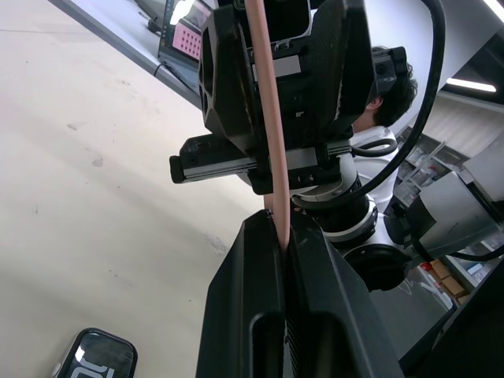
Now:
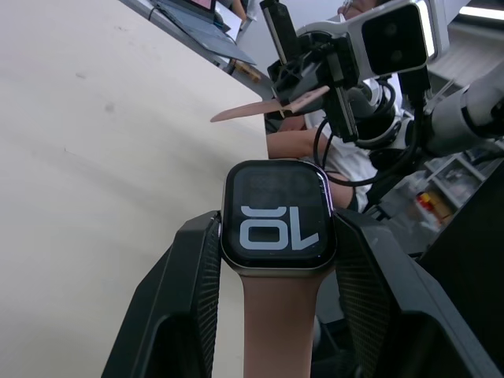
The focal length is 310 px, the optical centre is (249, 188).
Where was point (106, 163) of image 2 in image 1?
[82, 225]
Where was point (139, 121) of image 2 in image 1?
[128, 177]
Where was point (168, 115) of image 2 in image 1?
[161, 171]
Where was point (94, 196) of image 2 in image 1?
[60, 267]
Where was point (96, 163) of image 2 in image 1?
[70, 225]
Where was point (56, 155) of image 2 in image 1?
[23, 215]
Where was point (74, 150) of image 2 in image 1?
[47, 209]
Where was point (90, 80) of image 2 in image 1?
[81, 132]
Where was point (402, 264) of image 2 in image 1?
on the gripper
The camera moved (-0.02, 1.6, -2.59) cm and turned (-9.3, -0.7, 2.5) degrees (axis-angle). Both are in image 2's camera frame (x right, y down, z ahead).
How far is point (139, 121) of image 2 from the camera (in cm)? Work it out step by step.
Match in image 1: (128, 177)
Lens distortion: small
Corrected for the turn = (128, 177) rotated by (9.3, 0.7, -2.5) degrees = (129, 131)
Parallax in x = 129 − 139 = -10 px
Pixels from centre = 129 − 249 = -120 px
Depth = (focal length × move right − pixels from centre × move ahead) ÷ parallax = (310 × (-0.02) − (-120) × (-2.59)) ÷ (-10) = (-6.2 − 310.8) ÷ (-10) = -317 ÷ (-10) = 31.7 cm
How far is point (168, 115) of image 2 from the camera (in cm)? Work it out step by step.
Match in image 1: (161, 171)
Lens distortion: small
Corrected for the turn = (161, 171) rotated by (9.3, 0.7, -2.5) degrees = (161, 124)
Parallax in y = 124 − 115 = 9 px, too small to triangulate
Depth ≈ 37.1 cm
